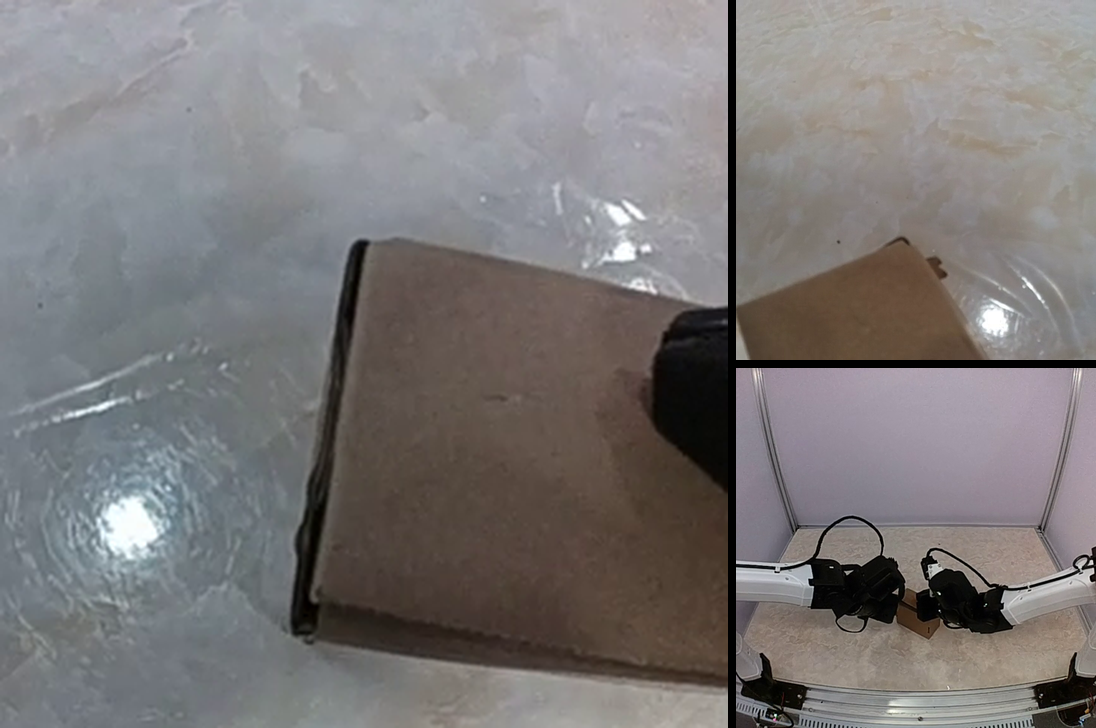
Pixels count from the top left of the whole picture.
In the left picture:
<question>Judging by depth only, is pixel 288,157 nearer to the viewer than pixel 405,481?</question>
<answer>No.</answer>
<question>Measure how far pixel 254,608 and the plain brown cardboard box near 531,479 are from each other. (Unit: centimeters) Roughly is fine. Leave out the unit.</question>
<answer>12</answer>
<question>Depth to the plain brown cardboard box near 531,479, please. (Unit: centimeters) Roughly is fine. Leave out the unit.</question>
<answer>12</answer>
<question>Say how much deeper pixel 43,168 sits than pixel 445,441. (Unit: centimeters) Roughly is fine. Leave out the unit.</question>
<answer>13</answer>
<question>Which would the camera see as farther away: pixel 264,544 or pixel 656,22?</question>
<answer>pixel 656,22</answer>
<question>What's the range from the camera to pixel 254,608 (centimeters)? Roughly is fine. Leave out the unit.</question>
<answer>22</answer>
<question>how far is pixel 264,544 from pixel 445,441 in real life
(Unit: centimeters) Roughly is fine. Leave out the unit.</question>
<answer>11</answer>
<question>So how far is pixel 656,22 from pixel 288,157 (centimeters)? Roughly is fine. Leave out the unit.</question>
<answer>14</answer>
